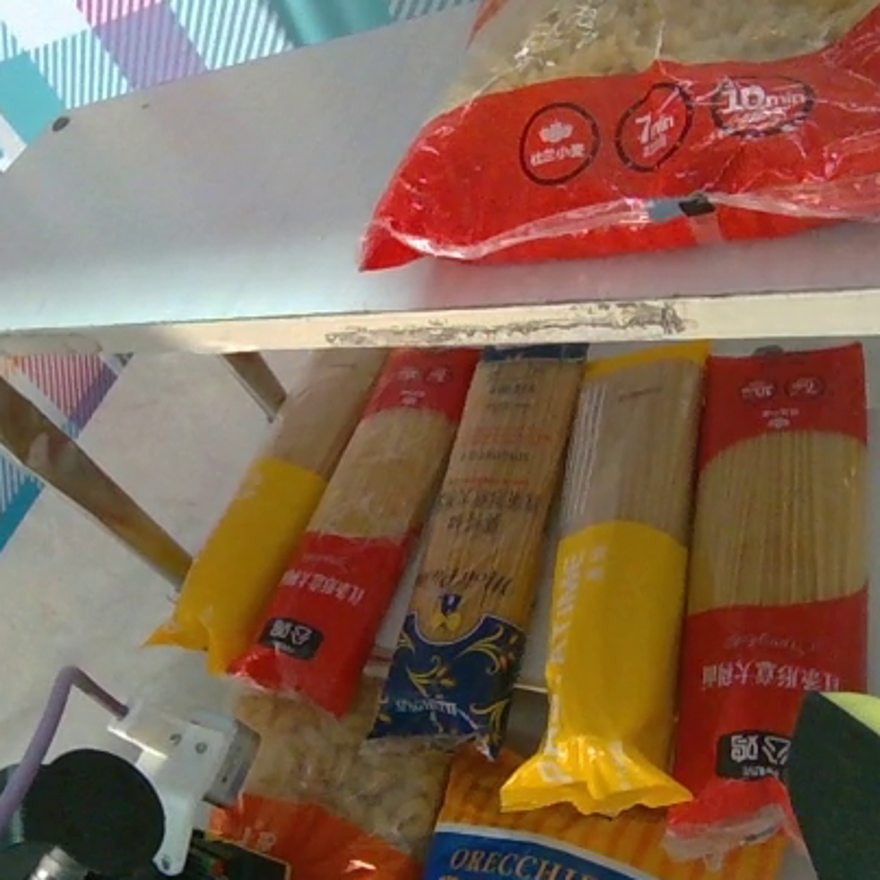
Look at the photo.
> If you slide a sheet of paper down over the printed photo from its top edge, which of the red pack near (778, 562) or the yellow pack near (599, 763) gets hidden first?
The red pack
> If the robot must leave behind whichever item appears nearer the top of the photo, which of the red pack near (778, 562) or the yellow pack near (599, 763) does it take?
The yellow pack
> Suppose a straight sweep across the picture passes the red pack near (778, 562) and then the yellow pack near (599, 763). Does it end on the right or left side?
Left
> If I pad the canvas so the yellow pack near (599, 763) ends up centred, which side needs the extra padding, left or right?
Right
